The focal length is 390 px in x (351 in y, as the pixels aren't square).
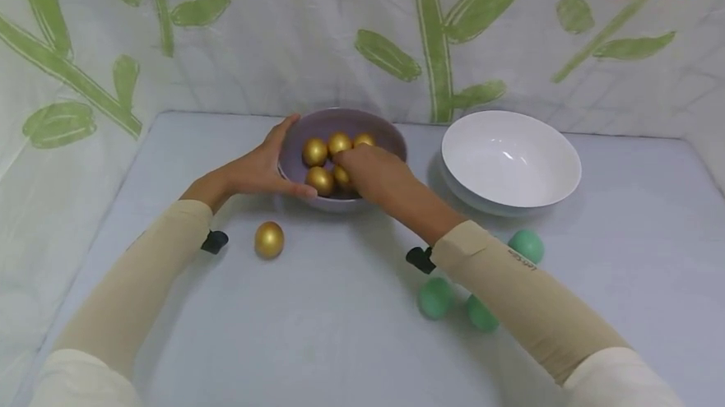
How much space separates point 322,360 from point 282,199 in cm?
26.8

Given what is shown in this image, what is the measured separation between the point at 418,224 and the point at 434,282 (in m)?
0.116

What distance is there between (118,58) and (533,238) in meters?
0.691

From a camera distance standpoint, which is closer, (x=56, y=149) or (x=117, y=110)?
(x=56, y=149)

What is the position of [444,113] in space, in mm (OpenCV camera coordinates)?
(146, -179, 698)

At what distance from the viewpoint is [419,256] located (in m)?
0.515

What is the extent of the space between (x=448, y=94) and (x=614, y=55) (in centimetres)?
22.9

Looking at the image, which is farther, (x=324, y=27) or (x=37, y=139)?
(x=324, y=27)

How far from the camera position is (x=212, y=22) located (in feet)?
1.748

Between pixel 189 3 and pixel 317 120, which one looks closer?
pixel 189 3

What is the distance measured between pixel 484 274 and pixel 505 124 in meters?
0.328

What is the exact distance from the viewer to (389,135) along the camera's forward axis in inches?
24.92

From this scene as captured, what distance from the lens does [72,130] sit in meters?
0.492

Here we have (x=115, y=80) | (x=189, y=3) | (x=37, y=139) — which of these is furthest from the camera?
(x=115, y=80)

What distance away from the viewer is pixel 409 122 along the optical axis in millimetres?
728

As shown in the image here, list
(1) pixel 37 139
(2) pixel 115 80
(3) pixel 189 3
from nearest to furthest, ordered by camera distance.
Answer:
(1) pixel 37 139 < (3) pixel 189 3 < (2) pixel 115 80

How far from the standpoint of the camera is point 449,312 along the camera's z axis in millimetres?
524

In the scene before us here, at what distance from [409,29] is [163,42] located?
361 mm

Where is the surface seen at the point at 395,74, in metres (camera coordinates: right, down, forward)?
(0.053, -0.229, 0.616)

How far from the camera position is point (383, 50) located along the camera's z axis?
0.577 meters

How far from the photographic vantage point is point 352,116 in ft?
2.018

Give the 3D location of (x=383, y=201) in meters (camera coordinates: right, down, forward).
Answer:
(0.025, -0.003, 0.479)

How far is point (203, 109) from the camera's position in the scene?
0.694 m
